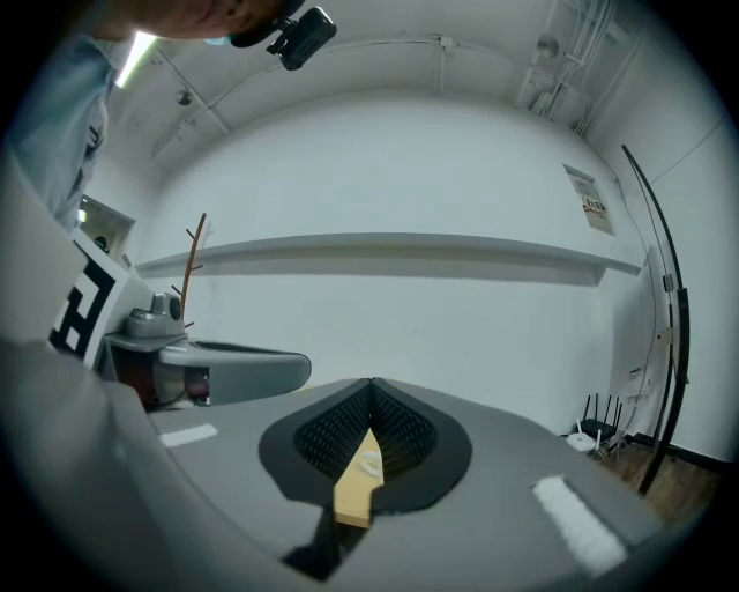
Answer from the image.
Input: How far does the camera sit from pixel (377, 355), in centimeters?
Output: 79.4 cm.
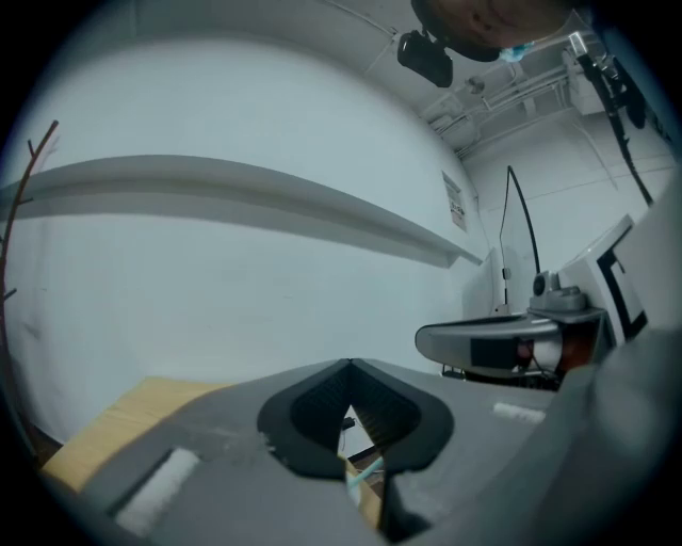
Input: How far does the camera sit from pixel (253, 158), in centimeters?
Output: 42.0 cm.
